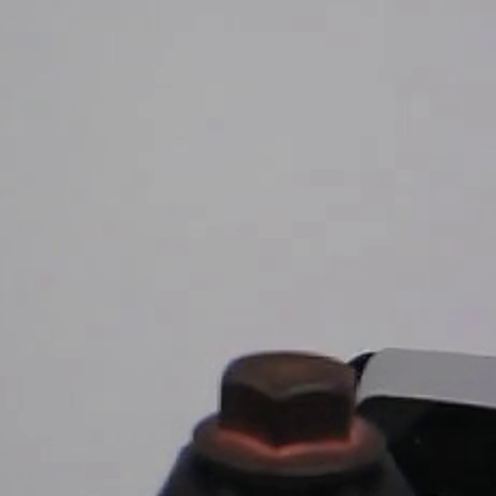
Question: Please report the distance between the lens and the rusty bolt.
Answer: 10.6 centimeters

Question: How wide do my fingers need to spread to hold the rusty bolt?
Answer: 1.4 centimeters

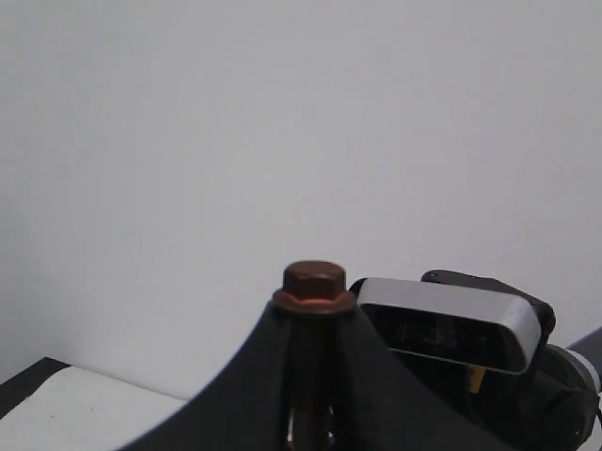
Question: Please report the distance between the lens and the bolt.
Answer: 10.8 centimeters

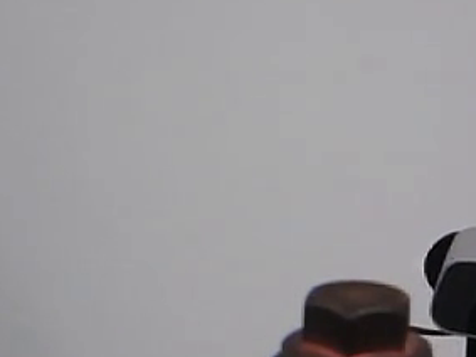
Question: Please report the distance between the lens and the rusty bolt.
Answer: 10.6 centimeters

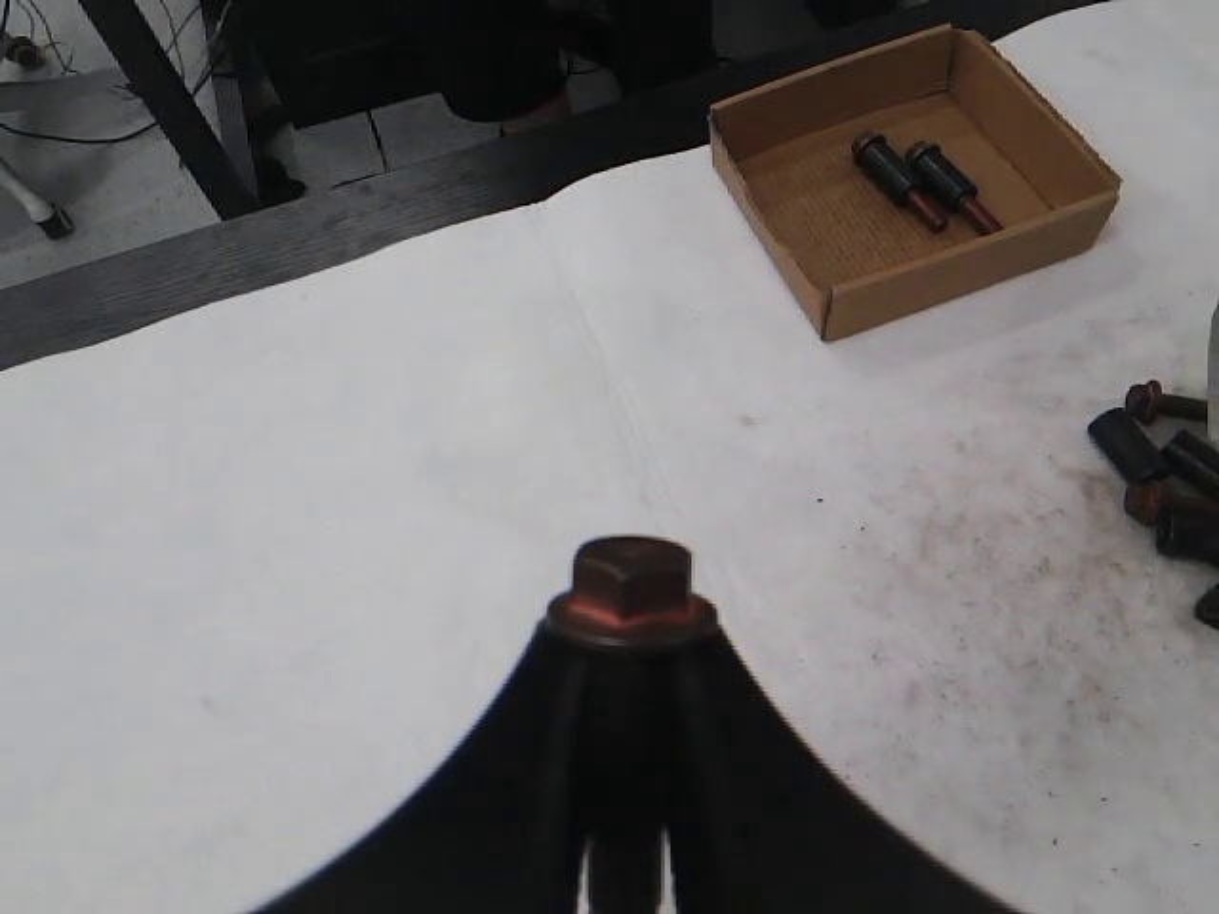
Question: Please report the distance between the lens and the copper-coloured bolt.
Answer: 10.6 centimeters

